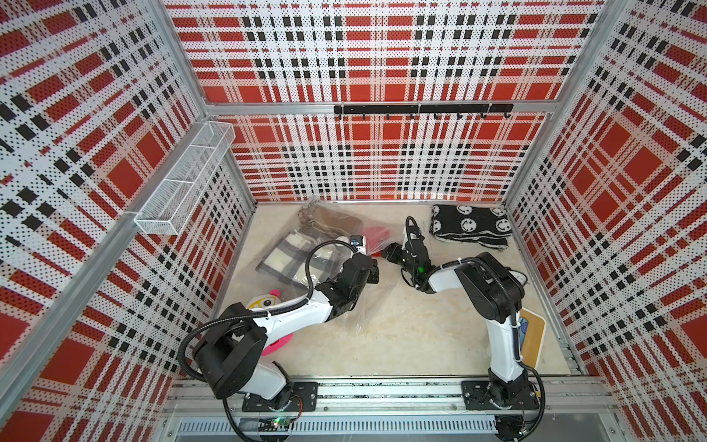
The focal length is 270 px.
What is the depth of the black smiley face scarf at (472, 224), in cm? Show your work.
Opposite edges: (431, 217), (512, 230)
Actual size ~ 31.1 cm
Size in pixels = sqrt((512 - 431)**2 + (230 - 217)**2) = 82 px
Depth = focal length * actual size / size in pixels = 270 * 31.1 / 82 = 102.4 cm
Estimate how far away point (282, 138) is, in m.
1.027
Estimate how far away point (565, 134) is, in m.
0.915
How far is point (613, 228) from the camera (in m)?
0.738
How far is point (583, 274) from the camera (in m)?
0.843
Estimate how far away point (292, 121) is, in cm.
97.1
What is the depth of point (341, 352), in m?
0.833
